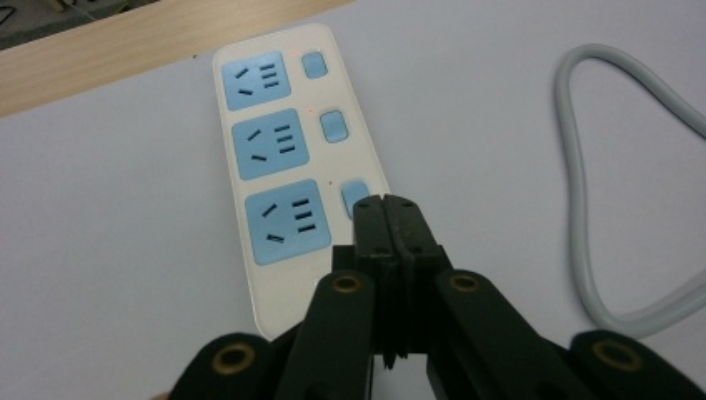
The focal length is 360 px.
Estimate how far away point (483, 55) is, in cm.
22.8
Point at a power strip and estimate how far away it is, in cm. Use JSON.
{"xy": [305, 169], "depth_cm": 17.0}
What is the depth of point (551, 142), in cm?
20.1
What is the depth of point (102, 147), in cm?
21.8
